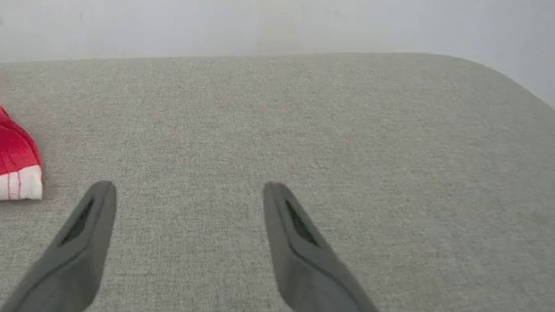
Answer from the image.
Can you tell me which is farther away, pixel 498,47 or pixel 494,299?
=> pixel 498,47
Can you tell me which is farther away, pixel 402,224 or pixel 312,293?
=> pixel 402,224
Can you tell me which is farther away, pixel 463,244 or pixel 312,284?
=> pixel 463,244
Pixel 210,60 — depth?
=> 37.3 centimeters
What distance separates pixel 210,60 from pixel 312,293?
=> 32.6 centimeters
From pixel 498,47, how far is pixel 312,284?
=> 60.6 centimeters
